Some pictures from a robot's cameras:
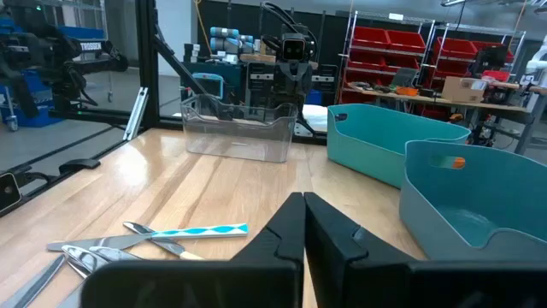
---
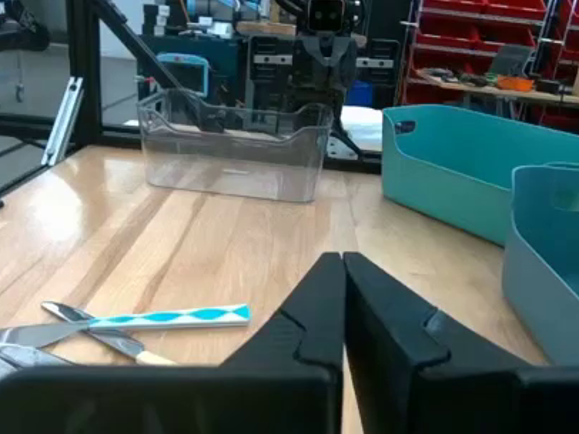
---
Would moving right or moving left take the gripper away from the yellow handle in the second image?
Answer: Right.
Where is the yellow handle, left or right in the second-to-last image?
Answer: Left.
